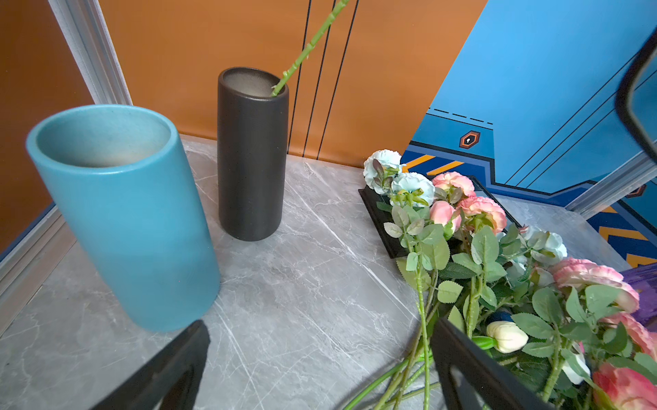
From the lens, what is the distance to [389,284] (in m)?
0.367

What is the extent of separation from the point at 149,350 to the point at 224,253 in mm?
126

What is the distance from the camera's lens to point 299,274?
0.342 meters

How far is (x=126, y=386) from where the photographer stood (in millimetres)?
60

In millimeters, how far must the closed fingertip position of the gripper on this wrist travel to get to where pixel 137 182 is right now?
128

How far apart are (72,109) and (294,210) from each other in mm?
303

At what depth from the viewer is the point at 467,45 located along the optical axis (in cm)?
40.7

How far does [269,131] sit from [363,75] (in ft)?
0.922

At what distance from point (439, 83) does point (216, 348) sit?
54.6 cm

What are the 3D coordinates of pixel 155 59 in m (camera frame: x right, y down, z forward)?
(-0.297, -0.238, 0.410)

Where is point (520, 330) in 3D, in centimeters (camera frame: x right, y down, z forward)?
(26.3, 16.1, 30.3)

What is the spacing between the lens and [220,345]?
0.868ft

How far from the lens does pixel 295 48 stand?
40.4 cm

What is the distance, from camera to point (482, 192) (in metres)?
0.539

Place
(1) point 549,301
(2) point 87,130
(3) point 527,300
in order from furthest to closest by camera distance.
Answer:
(3) point 527,300 → (1) point 549,301 → (2) point 87,130

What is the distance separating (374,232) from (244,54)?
0.383 m

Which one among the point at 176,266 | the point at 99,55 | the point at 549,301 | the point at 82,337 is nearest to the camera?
the point at 176,266

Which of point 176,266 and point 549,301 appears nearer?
point 176,266

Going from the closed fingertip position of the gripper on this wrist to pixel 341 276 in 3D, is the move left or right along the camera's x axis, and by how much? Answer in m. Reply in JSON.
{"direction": "right", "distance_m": 0.031}

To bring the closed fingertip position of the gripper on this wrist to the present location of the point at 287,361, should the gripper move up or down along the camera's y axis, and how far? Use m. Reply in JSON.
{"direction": "down", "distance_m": 0.126}

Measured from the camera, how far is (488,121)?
1.670 feet

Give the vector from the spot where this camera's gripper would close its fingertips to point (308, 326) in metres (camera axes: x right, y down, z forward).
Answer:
(-0.017, 0.102, 0.204)

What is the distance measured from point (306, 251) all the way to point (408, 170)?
37.2 centimetres

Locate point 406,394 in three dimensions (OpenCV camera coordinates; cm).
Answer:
(9.9, 21.3, 26.9)

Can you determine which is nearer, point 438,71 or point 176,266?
point 176,266

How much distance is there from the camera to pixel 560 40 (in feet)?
1.330

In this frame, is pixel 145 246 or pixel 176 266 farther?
pixel 176 266
